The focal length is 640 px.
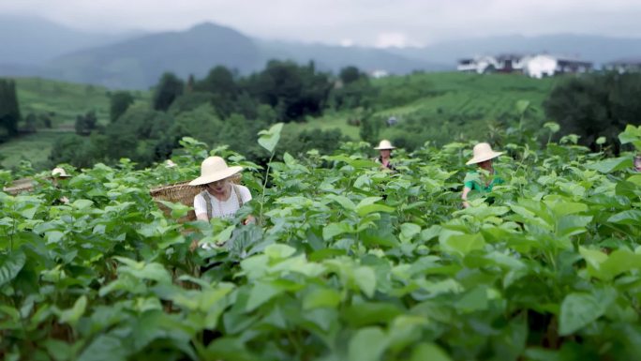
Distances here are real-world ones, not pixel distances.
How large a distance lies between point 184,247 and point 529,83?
74.6 meters

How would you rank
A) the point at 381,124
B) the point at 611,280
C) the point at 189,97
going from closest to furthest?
the point at 611,280 → the point at 381,124 → the point at 189,97

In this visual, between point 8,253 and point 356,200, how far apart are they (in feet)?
6.25

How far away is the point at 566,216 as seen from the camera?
2.50m

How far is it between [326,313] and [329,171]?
4248 millimetres

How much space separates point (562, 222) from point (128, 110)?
5491 centimetres

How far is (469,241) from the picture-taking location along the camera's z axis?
2176 millimetres

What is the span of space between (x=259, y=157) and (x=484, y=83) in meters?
65.7

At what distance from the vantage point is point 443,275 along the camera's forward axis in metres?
2.27

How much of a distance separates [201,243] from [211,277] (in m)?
0.40

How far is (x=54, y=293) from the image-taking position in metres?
2.52

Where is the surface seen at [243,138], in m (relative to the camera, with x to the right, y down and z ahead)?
(-2.90, -1.58, 23.97)

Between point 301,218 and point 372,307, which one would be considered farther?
point 301,218

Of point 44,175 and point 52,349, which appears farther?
point 44,175

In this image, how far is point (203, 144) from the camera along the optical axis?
8.84 m

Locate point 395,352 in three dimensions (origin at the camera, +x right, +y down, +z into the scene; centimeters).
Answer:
(18, 42, 156)

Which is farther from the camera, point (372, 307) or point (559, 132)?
point (559, 132)

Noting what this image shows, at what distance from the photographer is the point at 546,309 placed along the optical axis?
1997 millimetres

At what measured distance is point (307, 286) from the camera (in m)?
1.94

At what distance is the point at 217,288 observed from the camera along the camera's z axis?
2150 mm

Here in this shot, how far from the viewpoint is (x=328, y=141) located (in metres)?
21.0

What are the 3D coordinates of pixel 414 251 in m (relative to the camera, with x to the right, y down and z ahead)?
(0.41, 0.31, 2.77)

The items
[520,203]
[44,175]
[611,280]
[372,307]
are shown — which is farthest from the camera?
[44,175]
